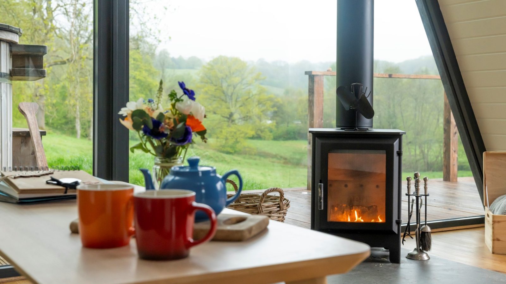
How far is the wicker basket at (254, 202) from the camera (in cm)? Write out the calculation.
Opposite edges: (227, 194), (288, 209)
Real size: about 29.0 cm
Apparent size = sqrt((288 - 227)^2 + (209 - 194)^2) = 63 px
Focal length: about 520 px
Distance from the camera = focal length * real size / apparent size = 520 * 29.0 / 63 = 239.4 cm
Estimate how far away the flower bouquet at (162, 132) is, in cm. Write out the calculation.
Opposite edges: (136, 100), (182, 164)
Real size: about 16.1 cm
Apparent size = sqrt((182 - 136)^2 + (164 - 100)^2) = 79 px
Distance from the camera = focal length * real size / apparent size = 520 * 16.1 / 79 = 106.0 cm
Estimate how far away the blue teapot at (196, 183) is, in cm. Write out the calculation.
Opposite edges: (145, 188), (242, 188)
Real size: about 18.2 cm
Apparent size = 242 - 145 = 97 px
Distance from the camera = focal length * real size / apparent size = 520 * 18.2 / 97 = 97.6 cm
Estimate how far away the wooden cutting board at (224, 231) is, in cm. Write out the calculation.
Opposite edges: (69, 227), (267, 227)
Real size: about 34.9 cm
Apparent size = 267 - 69 = 198 px
Distance from the camera = focal length * real size / apparent size = 520 * 34.9 / 198 = 91.7 cm
